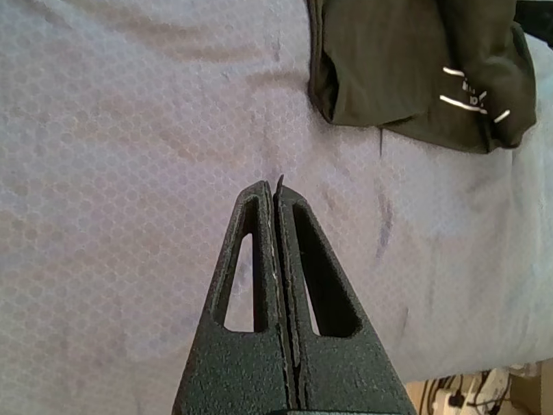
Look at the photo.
> how much further is the garment at (403, 41) than the spot at pixel (129, 340) from the cam
[m]
Roughly 0.126 metres.
> Need to know how much deeper the spot at pixel (476, 334) is than the spot at pixel (134, 259). [m]
Around 0.221 metres, I think.
> How far does the camera sit from the spot at pixel (378, 311) (m)?
I'd say 0.385 metres.
> quick q: the spot at pixel (420, 343) under 0.2 metres from the cam?
no
> the depth at the spot at pixel (462, 261) (m)?
That's 0.445 metres.
> So how far away from us is the spot at pixel (400, 257) in this picture (m)?
The depth is 0.392 metres.
> how far is the spot at pixel (476, 334) from the spot at pixel (462, 261) in real life
[m]
Somewhere around 0.088 metres.
